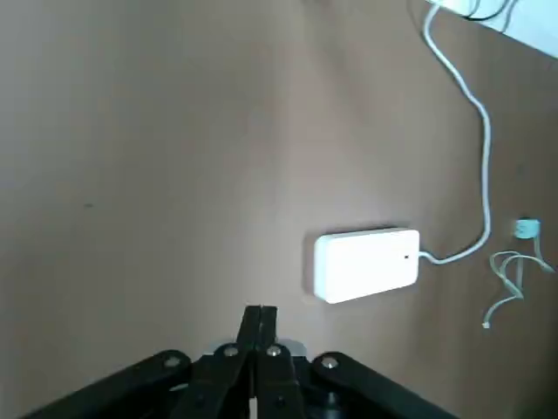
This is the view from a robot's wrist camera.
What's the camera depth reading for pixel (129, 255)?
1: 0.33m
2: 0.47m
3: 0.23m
1
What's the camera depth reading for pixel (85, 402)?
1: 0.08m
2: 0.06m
1
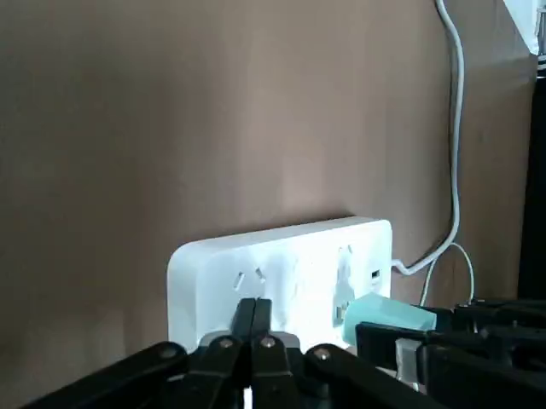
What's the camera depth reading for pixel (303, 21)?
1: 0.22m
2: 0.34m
1
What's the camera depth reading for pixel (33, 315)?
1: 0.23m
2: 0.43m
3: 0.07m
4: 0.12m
4
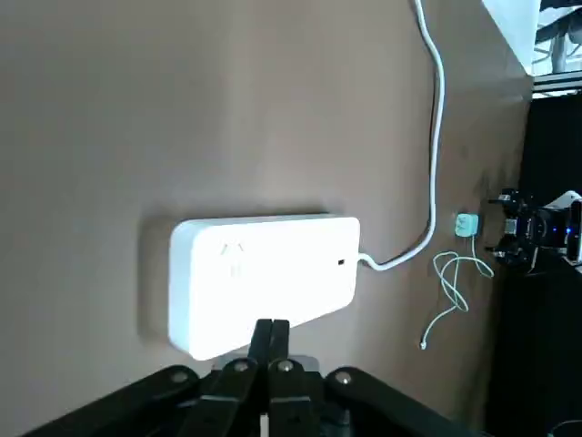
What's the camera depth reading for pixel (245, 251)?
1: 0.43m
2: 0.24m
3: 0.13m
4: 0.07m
2
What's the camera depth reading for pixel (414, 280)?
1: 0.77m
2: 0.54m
2
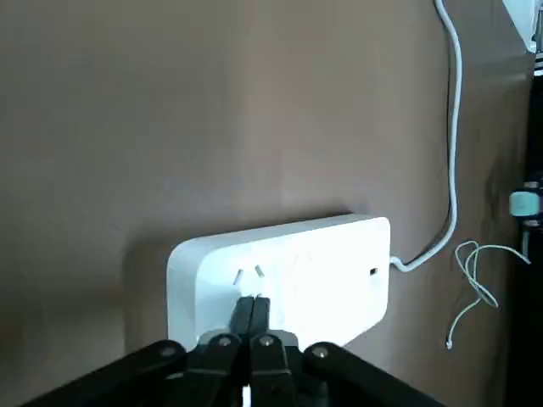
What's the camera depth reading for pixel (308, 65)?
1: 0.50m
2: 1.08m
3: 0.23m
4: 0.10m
3
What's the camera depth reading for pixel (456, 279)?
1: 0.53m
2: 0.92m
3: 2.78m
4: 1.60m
1
